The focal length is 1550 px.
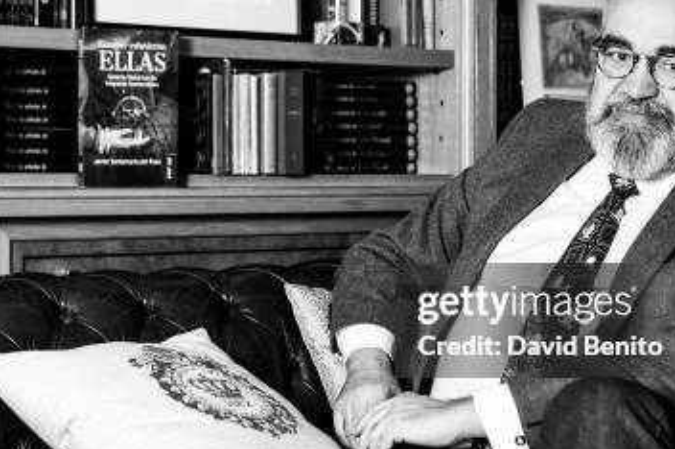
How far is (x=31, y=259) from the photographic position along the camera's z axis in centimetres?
275

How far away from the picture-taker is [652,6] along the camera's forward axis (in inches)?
91.6

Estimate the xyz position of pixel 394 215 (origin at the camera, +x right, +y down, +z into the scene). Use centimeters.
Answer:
(12, -2, 319)

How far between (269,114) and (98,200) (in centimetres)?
39

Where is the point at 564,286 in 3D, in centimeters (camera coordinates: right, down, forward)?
(33, 9, 228)

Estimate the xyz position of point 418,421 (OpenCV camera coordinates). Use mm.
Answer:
(110, 266, 2105)

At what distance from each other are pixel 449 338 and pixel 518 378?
13.1 inches

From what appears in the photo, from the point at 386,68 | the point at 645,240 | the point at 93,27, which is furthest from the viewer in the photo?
the point at 386,68

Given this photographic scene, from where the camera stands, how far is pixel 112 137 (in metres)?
2.79

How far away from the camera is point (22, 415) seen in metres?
2.13

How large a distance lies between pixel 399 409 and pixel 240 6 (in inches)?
44.5

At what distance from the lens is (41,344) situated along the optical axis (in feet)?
7.46

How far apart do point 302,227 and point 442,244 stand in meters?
0.60

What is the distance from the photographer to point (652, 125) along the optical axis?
2.31 meters

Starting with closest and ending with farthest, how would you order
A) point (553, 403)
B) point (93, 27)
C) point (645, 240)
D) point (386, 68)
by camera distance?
point (553, 403), point (645, 240), point (93, 27), point (386, 68)

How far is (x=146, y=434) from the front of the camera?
202 cm

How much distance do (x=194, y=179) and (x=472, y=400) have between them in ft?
3.33

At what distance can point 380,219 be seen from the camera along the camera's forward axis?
318 centimetres

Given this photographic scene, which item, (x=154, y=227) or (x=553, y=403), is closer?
(x=553, y=403)

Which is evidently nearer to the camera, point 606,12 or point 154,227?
point 606,12

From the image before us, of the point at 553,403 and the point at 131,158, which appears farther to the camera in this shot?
the point at 131,158

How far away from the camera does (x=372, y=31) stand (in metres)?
3.17

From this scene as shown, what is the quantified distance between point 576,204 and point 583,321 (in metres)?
0.28
